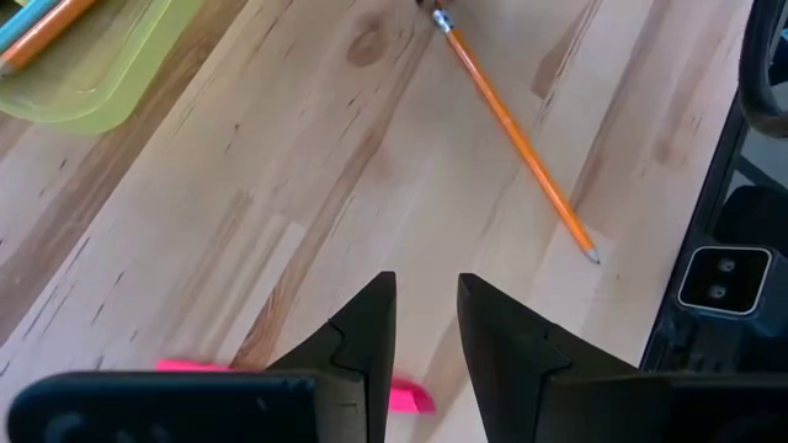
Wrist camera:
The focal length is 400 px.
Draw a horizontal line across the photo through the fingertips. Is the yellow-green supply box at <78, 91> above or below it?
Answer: above
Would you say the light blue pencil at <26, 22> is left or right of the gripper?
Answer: left
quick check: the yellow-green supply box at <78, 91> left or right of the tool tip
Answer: left
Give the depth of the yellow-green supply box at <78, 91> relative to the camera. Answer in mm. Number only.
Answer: 186
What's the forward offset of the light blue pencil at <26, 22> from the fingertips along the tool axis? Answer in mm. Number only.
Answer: 98
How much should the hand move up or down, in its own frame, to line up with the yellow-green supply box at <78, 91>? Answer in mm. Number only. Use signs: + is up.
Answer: 51
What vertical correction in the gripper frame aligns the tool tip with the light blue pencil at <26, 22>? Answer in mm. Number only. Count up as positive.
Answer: 80
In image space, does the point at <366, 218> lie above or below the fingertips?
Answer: above
